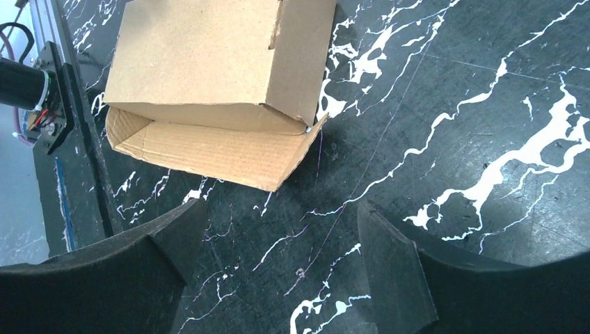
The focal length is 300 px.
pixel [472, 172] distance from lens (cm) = 15.0
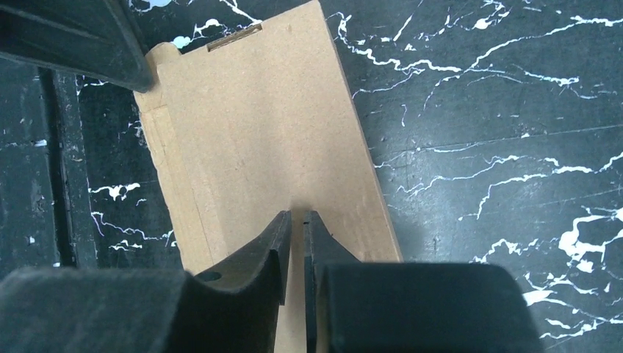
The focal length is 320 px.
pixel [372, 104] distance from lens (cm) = 19.6
